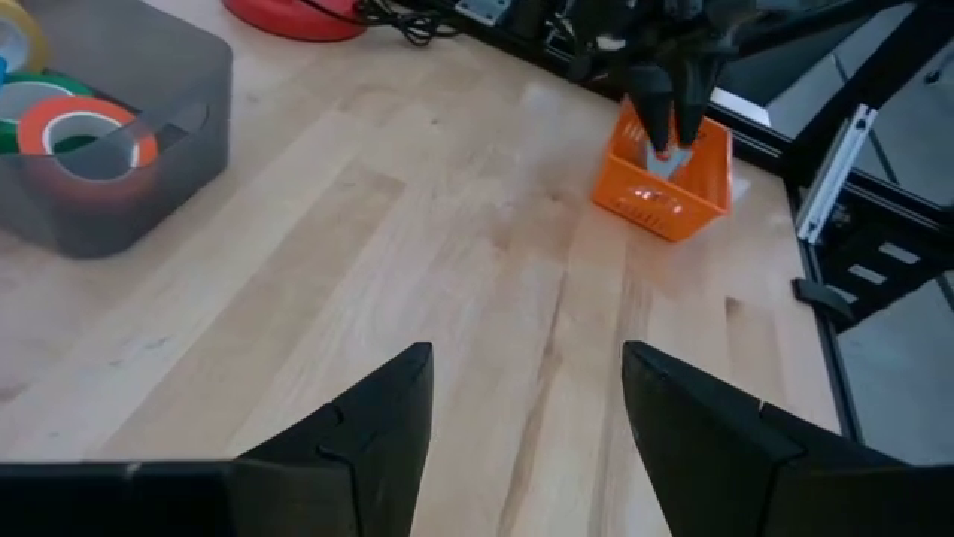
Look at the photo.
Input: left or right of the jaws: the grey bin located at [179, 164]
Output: left
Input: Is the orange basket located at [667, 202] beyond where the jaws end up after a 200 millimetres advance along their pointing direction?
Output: yes
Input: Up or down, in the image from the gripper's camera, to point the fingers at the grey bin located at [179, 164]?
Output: up
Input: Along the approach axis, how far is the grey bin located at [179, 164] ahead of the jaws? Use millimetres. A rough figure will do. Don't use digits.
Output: one hundred ninety-two millimetres
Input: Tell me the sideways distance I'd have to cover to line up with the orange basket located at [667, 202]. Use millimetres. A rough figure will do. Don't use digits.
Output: one hundred forty-five millimetres right
